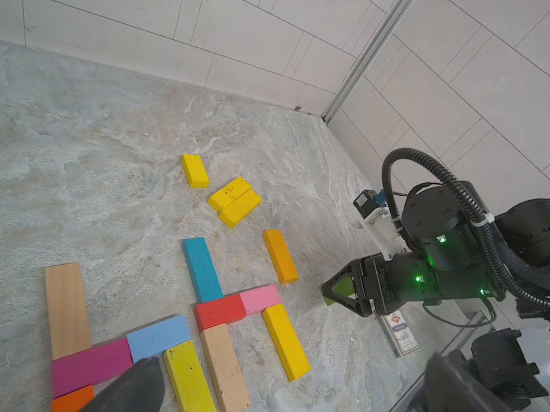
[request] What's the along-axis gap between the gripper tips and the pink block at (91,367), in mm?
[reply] 107 millimeters.
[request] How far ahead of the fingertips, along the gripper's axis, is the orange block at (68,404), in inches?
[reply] 3.1 inches.
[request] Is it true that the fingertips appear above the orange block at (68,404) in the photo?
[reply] Yes.
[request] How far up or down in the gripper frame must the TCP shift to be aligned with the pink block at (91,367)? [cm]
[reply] Down: 15.1 centimeters.
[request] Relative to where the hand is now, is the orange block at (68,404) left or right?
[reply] Left.
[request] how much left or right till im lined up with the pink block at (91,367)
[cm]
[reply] Left: 18.6 centimeters.
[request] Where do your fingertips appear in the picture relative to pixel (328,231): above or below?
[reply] Below.
